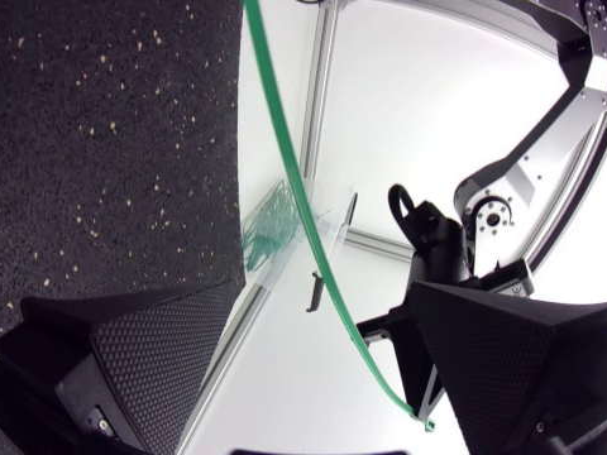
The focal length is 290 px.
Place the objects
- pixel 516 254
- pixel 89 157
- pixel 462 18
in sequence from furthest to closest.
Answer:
pixel 516 254, pixel 462 18, pixel 89 157

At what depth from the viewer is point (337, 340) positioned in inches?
26.38

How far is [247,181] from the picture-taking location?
1.675ft

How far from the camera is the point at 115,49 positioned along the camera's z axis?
0.154 m

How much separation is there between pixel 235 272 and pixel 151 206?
0.300m

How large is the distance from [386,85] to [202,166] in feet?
1.675

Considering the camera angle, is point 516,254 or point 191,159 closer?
point 191,159

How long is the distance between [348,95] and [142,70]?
58.3 centimetres

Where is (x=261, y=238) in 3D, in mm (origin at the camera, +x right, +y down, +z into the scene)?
(-78, 20, 524)

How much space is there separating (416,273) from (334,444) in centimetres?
47.7

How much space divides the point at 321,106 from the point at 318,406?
0.710 meters

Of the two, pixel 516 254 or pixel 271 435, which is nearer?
pixel 271 435

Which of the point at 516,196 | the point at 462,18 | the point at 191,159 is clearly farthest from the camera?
the point at 462,18

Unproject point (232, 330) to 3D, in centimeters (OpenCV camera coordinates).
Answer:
(-16.6, 23.7, 61.8)

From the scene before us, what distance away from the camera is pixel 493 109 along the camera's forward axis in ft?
1.798

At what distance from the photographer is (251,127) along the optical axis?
0.450 m

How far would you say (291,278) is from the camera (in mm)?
540

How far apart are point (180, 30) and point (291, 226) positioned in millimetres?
387

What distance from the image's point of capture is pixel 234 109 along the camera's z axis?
36.1 cm

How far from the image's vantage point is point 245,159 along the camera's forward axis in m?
0.475

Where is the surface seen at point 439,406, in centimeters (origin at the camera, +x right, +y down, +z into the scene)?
(30.6, 42.7, 52.3)

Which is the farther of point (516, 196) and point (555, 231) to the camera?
point (555, 231)

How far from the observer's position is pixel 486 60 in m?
0.485
